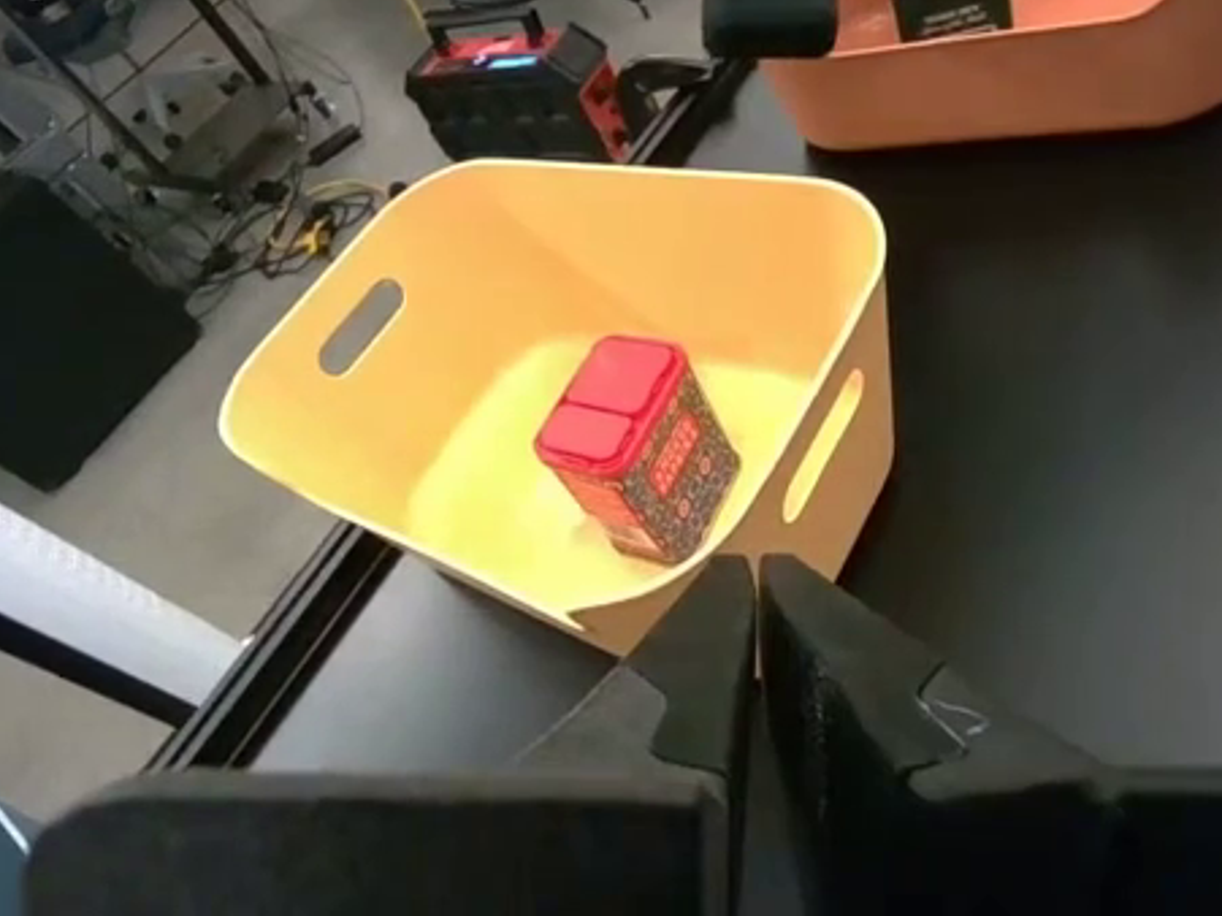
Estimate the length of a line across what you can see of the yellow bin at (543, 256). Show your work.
True size ≈ 29.5 cm
Edges: (230, 385), (890, 426)
Size in pixels = √((890 - 230)² + (426 - 385)²) = 661 px
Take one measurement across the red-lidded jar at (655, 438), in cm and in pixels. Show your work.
True size ≈ 6.8 cm
Edges: (581, 502), (704, 396)
Size in pixels = √((704 - 581)² + (502 - 396)²) = 162 px
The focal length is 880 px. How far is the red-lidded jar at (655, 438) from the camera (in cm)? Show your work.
Depth = focal length · true size / size in pixels = 880 · 6.8 / 162 = 36.9 cm
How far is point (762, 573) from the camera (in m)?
0.100
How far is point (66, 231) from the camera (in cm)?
208.3
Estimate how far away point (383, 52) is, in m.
3.092
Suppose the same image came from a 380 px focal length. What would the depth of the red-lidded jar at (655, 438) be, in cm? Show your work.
Depth = focal length · true size / size in pixels = 380 · 6.8 / 162 = 16.0 cm
